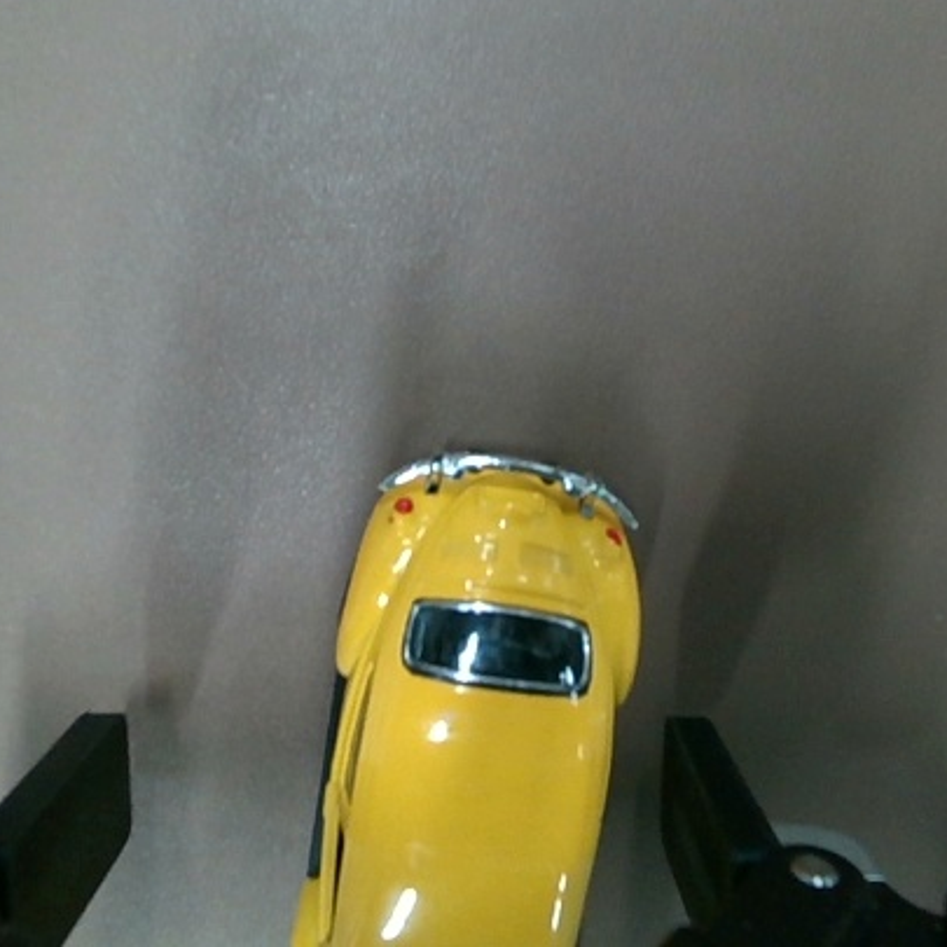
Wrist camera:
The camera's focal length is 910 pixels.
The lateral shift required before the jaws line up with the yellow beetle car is 15 millimeters to the right.
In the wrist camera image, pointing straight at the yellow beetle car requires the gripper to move up.
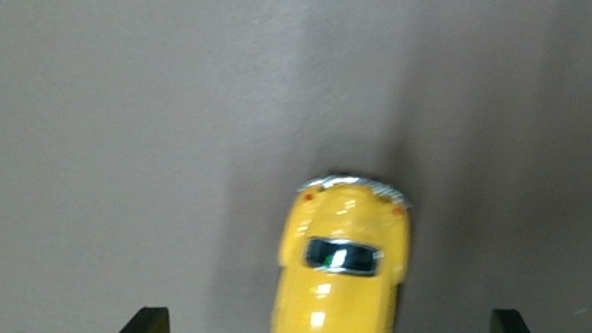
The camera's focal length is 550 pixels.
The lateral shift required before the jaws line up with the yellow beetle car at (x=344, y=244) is 3 millimeters to the right.
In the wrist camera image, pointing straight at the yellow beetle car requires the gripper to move up.
